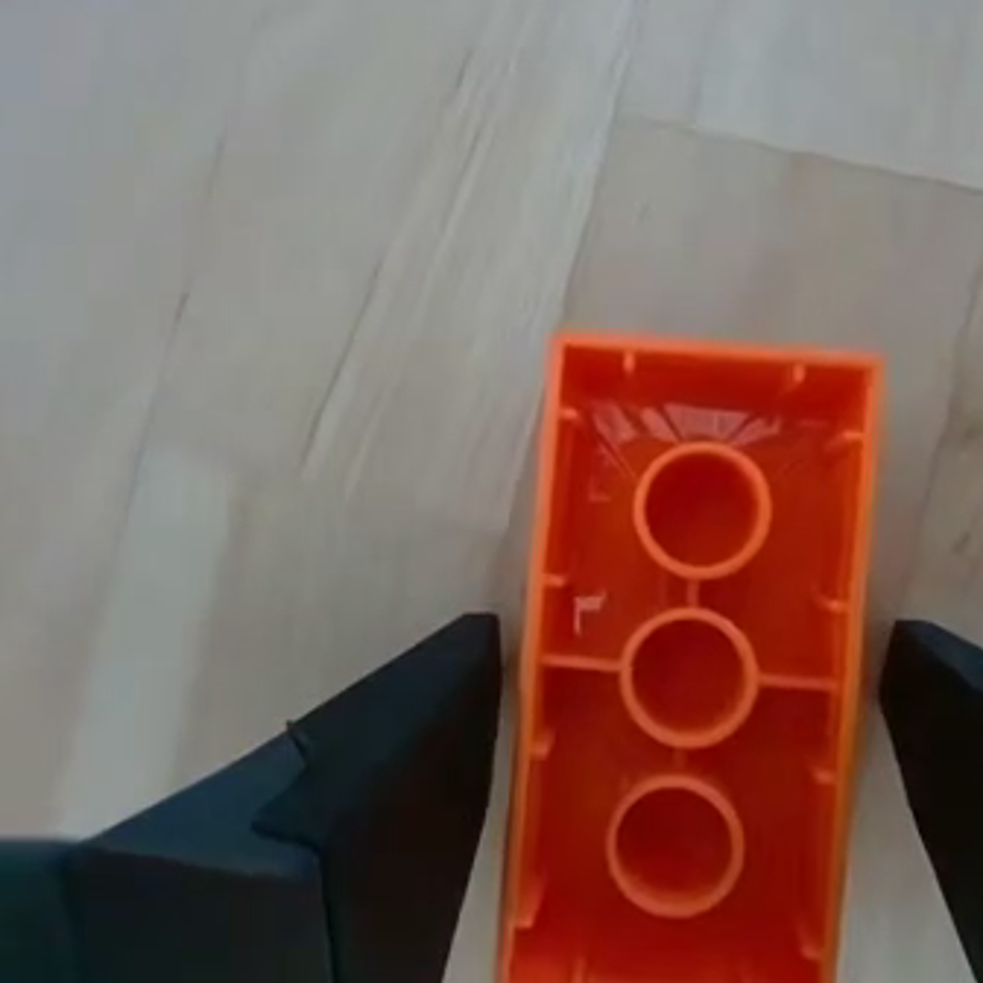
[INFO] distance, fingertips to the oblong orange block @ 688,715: 1.6 cm
